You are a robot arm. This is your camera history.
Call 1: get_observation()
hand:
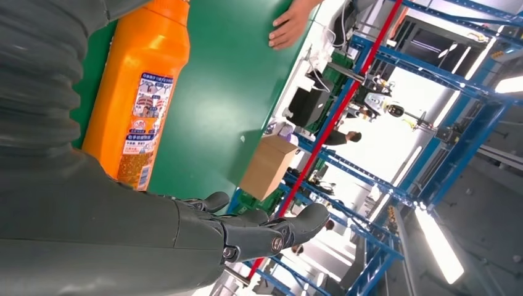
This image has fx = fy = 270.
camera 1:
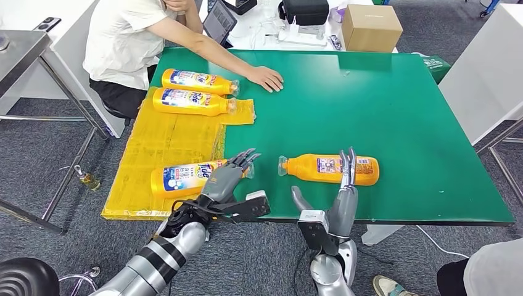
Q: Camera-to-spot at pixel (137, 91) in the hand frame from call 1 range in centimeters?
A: approx. 27.8 centimeters
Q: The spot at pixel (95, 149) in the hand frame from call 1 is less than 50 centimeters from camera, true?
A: yes
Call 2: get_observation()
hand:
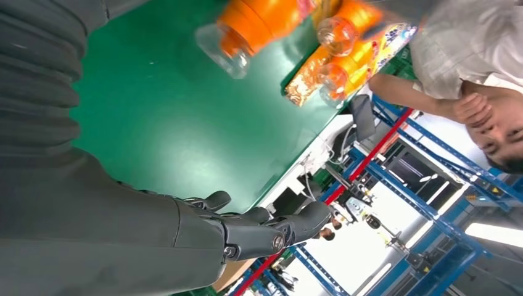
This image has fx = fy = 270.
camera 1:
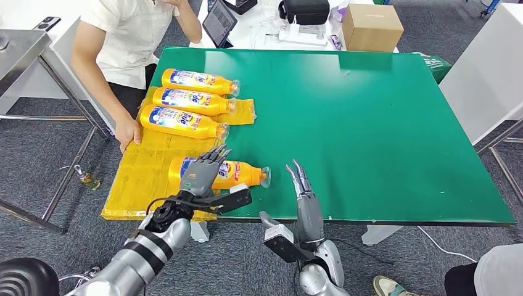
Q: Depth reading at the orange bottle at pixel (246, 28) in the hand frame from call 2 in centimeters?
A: approx. 24.4 centimeters
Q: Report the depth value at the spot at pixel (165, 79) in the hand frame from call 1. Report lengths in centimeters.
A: approx. 29.6 centimeters
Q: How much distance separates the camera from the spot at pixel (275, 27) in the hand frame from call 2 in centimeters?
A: approx. 25.5 centimeters
